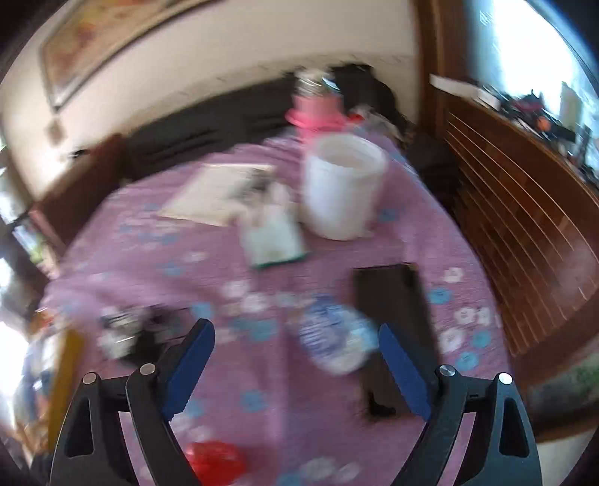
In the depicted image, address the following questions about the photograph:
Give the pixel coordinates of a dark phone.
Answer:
[393, 322]

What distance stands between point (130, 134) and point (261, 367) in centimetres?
206.0

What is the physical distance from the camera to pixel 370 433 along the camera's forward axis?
0.142 metres

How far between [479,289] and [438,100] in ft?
4.041

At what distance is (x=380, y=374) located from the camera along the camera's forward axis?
16.9 cm

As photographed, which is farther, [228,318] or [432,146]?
[432,146]

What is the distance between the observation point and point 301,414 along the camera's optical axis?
164 mm

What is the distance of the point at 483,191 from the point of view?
631 millimetres

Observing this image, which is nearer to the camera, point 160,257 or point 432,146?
point 160,257

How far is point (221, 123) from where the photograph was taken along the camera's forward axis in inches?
45.90

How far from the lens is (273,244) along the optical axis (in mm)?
269

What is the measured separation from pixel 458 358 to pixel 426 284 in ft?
0.282

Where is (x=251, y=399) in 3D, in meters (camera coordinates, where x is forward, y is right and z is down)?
(0.178, -0.040, 0.128)

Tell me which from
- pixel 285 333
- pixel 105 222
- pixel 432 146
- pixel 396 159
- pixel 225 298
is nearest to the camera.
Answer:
pixel 285 333

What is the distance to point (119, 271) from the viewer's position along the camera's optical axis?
32.0cm

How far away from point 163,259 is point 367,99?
133.5cm

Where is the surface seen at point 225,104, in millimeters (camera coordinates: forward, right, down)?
(1115, -421, -924)

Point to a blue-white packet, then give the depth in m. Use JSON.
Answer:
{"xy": [337, 340], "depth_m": 0.177}

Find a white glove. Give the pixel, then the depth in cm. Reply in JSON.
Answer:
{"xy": [270, 232], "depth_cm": 27.7}

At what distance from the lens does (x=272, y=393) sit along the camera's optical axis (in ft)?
0.590
